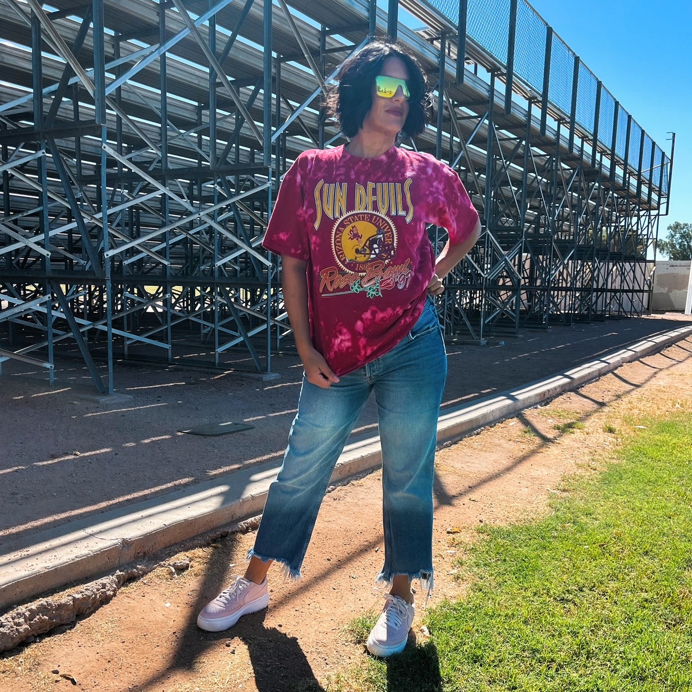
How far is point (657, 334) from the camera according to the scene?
17172 millimetres

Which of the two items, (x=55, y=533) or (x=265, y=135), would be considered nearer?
(x=55, y=533)

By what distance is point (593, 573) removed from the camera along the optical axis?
9.37 ft

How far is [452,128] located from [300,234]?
36.0ft

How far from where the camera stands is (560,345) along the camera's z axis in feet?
46.6

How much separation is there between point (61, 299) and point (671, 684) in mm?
5805

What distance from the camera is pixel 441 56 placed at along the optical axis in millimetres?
10742

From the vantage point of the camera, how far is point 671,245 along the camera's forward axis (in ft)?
239

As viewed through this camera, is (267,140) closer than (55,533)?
No

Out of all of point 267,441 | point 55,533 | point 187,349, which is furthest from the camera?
point 187,349

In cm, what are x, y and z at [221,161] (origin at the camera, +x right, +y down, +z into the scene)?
(-147, -218, 754)

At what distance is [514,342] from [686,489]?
10.3 meters

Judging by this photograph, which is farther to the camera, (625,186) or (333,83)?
(625,186)

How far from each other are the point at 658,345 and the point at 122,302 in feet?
37.3

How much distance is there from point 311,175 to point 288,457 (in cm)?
99

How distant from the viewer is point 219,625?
2.34 meters

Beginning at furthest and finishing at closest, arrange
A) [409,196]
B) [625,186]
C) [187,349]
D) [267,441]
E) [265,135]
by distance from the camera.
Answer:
[625,186] → [187,349] → [265,135] → [267,441] → [409,196]

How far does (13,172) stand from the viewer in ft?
21.0

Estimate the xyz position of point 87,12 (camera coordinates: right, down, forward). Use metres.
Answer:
(-2.46, -3.17, 6.09)

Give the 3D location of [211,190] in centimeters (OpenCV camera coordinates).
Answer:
(-303, -352, 1446)

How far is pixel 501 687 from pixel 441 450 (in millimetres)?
2971

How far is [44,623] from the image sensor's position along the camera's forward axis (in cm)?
236

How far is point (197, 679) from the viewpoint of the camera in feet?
6.82
